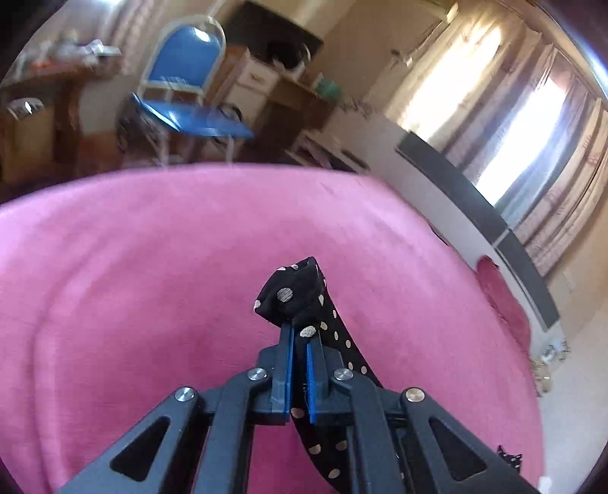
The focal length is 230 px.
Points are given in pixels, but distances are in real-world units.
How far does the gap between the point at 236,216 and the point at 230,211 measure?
11mm

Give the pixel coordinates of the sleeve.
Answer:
[342,342]

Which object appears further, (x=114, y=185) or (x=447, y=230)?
(x=447, y=230)

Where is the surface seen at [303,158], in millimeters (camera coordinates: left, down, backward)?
(-15, -674, -1391)

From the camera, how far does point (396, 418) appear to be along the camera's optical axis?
5.7cm

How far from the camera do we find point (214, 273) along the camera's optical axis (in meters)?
0.200

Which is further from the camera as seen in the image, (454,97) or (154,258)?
(454,97)

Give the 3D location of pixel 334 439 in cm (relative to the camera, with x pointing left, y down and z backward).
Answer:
(-1.4, 7.4, -7.8)

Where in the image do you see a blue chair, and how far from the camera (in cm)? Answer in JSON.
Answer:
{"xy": [182, 87], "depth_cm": 64.5}

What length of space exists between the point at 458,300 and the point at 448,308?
0.148 m

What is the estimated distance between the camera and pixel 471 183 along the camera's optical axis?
1152 mm

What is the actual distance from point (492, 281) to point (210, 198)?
1449mm

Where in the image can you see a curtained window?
(532,125)

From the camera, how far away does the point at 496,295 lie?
0.964 meters

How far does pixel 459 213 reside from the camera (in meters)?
1.210

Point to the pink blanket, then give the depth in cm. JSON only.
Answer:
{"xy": [132, 285], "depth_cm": 14.5}

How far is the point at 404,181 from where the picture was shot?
1360 mm

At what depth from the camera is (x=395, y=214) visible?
798 mm

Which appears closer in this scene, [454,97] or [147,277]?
[147,277]

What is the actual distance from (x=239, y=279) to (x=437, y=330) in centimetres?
35.0

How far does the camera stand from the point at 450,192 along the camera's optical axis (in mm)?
1223
